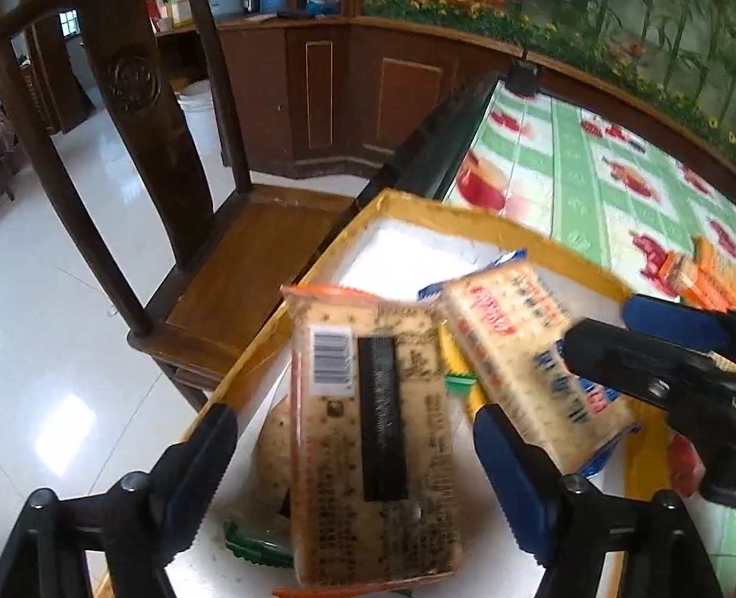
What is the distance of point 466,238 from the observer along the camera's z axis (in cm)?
21.5

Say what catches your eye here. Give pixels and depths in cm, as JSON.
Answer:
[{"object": "dark wooden chair", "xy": [153, 162], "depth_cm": 41.9}, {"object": "barcode", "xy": [333, 360], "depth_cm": 12.5}]

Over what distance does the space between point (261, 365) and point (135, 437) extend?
969 millimetres

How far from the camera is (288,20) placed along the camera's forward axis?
3.330ft

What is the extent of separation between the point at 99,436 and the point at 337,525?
1089mm

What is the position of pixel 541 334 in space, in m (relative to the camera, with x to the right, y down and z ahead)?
(0.081, 0.015, 0.154)

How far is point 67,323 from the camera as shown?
3.328 feet

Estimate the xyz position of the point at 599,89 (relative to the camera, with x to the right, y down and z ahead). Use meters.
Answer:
(0.806, -0.733, 0.910)

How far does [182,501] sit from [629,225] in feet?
1.380

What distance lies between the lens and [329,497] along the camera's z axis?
0.100 metres

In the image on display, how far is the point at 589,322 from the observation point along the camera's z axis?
0.102 meters

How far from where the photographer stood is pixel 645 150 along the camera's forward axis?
480 millimetres

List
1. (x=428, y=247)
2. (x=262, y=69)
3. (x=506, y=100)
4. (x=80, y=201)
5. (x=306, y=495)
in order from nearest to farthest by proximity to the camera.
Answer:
(x=306, y=495)
(x=428, y=247)
(x=80, y=201)
(x=506, y=100)
(x=262, y=69)

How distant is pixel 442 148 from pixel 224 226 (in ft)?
1.497

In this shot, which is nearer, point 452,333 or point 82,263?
point 452,333

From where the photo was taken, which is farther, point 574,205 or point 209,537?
point 574,205

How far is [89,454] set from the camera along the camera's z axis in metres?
0.746

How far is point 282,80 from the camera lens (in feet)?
3.875
